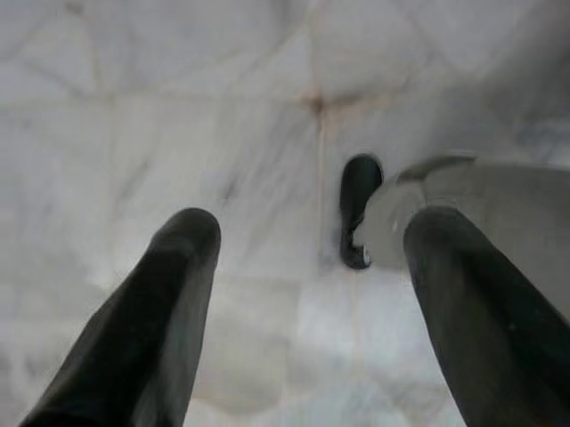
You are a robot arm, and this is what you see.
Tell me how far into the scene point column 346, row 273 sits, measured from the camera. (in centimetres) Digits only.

62.1

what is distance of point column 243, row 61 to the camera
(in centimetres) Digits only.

60.1

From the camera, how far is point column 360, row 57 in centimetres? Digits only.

60.0

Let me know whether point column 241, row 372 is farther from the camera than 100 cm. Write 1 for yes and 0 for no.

0

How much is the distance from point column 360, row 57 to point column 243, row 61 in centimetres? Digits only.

19.9

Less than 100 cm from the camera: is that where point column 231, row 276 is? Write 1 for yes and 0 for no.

1

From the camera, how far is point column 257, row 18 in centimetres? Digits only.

59.7

